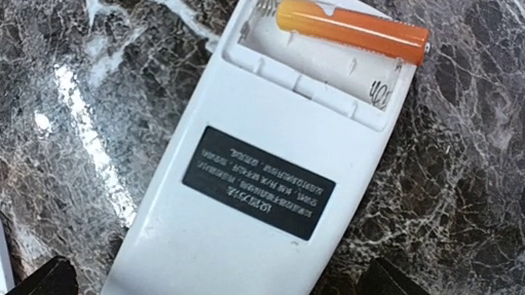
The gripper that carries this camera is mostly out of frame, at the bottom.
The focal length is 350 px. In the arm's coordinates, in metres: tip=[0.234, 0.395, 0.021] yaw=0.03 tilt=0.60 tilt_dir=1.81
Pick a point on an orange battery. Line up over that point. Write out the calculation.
Orange battery: pixel (390, 38)
Going straight down, the gripper lands at: (219, 282)
Error right in the image ≈ 0.047 m
Error up in the image ≈ 0.066 m
Image right, in the arm's axes = (cos(yaw), sin(yaw)) = (cos(0.03), sin(0.03)) = (1.000, 0.030)
Image up, in the arm's axes = (-sin(yaw), cos(yaw)) = (-0.030, 1.000)
Move = error right × image right + error up × image up = 0.047 × (1.000, 0.030) + 0.066 × (-0.030, 1.000) = (0.045, 0.067) m
Goal = tip + move = (0.234, 0.395) + (0.045, 0.067) = (0.279, 0.462) m
Length of the move = √(0.045² + 0.067²) = 0.081 m
Already lined up (within 0.02 m)? 0.081 ≥ 0.02, so no
